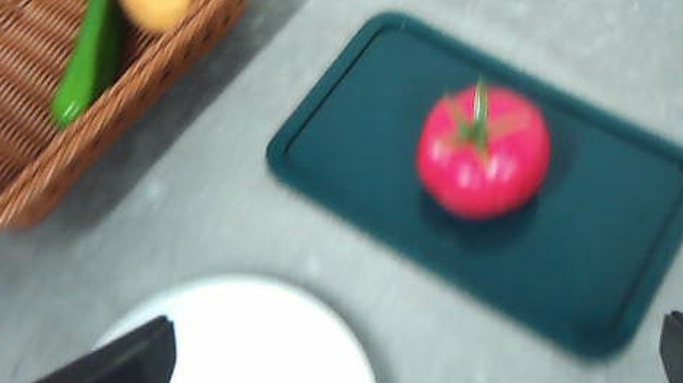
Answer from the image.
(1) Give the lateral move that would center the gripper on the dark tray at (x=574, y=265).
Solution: 9.7 cm to the right.
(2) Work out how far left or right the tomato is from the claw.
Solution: 3.7 cm to the right.
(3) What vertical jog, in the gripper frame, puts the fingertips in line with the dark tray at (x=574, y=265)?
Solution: 12.8 cm down.
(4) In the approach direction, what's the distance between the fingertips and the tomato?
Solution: 25.0 cm.
